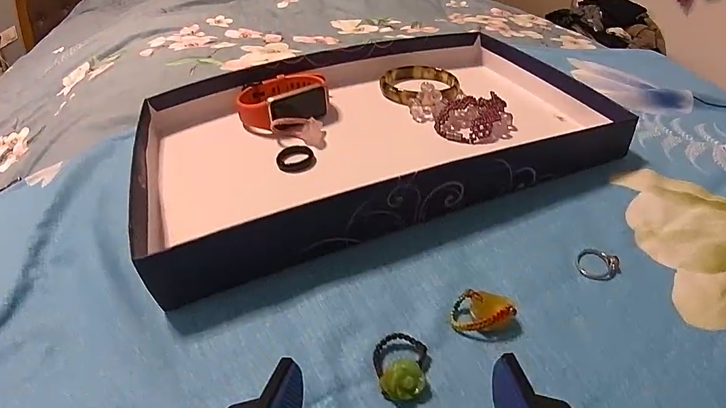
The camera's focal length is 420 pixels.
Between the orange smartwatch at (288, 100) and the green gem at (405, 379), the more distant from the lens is the orange smartwatch.
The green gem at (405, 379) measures 15 mm across.
